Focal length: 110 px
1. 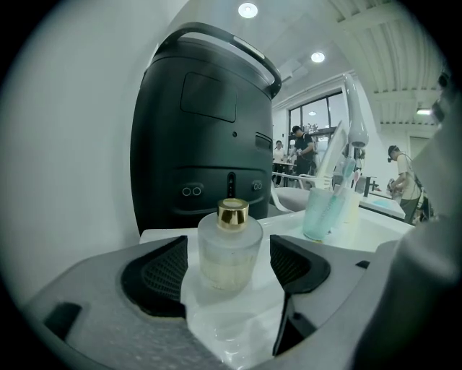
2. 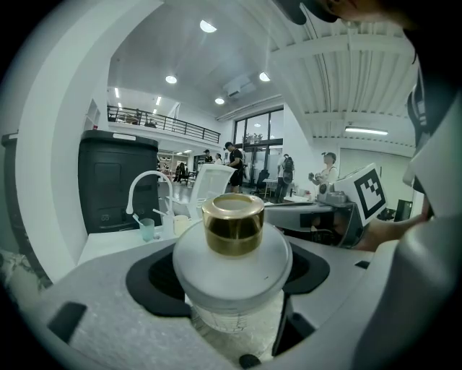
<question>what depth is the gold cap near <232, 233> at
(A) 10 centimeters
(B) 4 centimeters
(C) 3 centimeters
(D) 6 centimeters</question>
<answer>(D) 6 centimeters</answer>
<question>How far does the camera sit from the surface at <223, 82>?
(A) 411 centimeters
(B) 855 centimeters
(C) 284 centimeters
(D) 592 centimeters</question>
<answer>(A) 411 centimeters</answer>
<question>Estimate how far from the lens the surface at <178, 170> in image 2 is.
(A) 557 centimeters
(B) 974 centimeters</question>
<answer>(A) 557 centimeters</answer>
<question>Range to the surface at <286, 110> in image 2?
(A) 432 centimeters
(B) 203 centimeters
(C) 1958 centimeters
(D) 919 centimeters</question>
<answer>(A) 432 centimeters</answer>
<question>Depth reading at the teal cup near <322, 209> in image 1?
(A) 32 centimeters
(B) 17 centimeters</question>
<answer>(B) 17 centimeters</answer>
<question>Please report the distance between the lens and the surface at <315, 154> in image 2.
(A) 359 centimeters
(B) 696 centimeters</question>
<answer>(A) 359 centimeters</answer>
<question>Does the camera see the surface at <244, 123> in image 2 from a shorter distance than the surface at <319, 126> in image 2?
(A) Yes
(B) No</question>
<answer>(B) No</answer>
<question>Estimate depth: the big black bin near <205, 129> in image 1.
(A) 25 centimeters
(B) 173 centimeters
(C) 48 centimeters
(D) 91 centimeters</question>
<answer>(A) 25 centimeters</answer>
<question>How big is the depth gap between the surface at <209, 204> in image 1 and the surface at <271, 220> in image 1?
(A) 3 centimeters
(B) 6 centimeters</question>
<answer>(B) 6 centimeters</answer>
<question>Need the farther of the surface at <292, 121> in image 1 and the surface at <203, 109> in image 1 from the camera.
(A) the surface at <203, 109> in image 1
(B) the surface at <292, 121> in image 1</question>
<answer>(B) the surface at <292, 121> in image 1</answer>
